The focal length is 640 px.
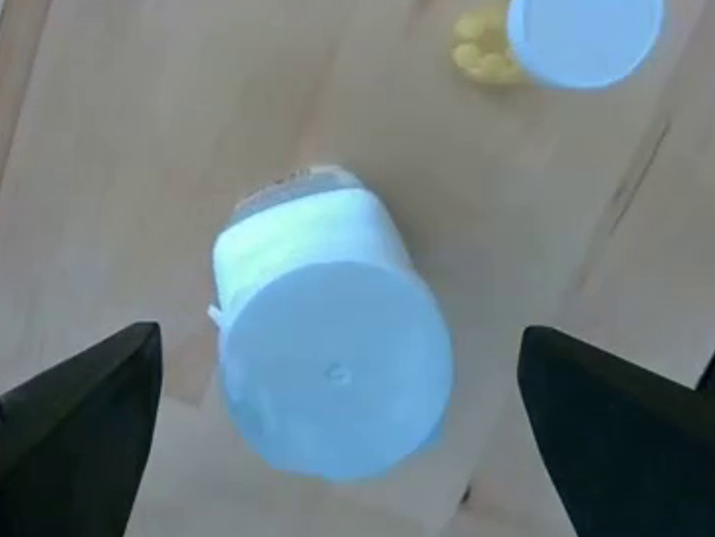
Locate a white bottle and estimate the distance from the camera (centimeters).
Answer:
(327,353), 9.8 centimeters

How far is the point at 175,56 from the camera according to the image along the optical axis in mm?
170

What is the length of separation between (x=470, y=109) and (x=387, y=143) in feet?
0.082

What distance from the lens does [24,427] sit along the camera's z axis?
0.066 meters

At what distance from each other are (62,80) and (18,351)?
8.2cm

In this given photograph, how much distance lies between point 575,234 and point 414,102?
0.062m

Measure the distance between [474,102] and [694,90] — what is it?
0.203ft

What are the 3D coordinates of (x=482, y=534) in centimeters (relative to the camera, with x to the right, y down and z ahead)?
(4.0, 8.7, 21.8)

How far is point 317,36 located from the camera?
0.565ft

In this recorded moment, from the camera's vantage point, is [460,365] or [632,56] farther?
[460,365]

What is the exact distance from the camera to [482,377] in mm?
203

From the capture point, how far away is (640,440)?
8.1 cm

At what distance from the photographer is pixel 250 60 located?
0.565 ft

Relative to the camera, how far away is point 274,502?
0.208 metres

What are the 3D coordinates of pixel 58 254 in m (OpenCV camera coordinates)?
(-0.088, -0.004, 0.180)

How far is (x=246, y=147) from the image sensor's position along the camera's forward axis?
17.8 cm

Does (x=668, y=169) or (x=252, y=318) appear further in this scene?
(x=668, y=169)

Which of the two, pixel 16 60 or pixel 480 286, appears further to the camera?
pixel 480 286
